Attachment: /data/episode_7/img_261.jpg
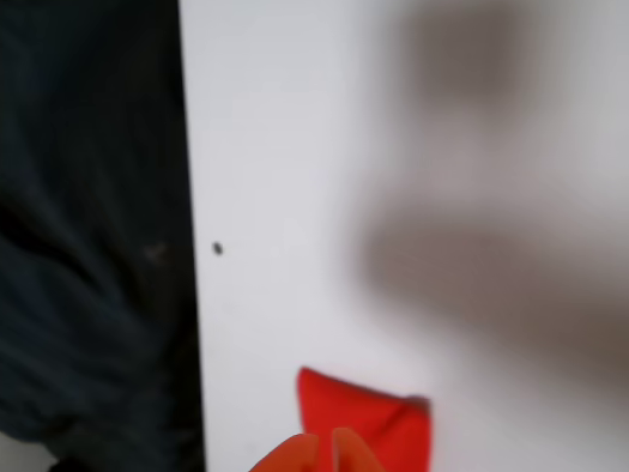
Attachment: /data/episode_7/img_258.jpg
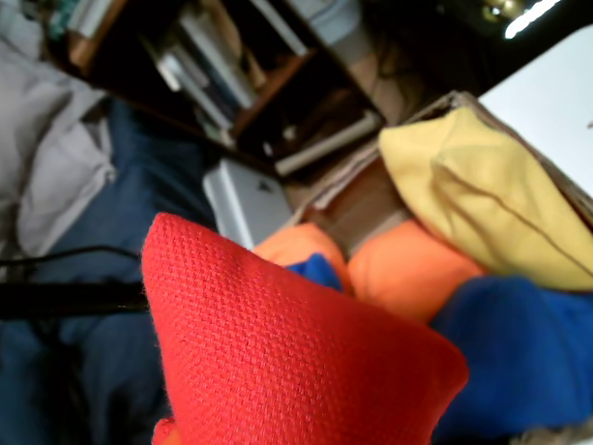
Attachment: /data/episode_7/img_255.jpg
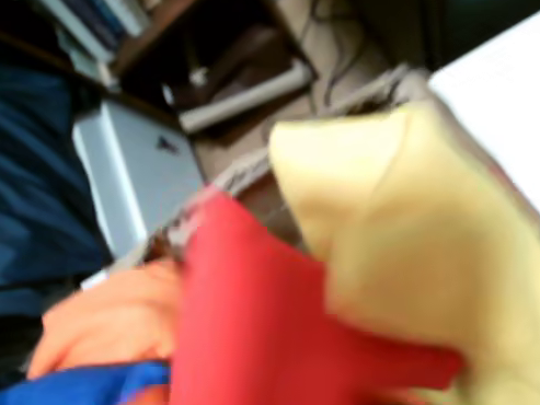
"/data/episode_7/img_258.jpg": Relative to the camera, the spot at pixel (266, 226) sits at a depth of 772 mm.
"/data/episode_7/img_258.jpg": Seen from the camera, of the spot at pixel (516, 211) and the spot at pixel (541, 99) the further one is the spot at pixel (541, 99).
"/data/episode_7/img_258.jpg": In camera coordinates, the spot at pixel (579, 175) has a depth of 191 mm.
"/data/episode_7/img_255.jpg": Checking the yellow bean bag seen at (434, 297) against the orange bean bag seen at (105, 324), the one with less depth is the yellow bean bag.
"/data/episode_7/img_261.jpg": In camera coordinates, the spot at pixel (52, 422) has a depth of 582 mm.
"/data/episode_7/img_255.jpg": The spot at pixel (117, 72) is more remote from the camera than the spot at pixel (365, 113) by 478 mm.
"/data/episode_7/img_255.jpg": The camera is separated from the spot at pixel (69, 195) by 562 mm.
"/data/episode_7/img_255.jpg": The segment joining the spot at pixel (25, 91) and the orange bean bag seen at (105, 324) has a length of 583 mm.
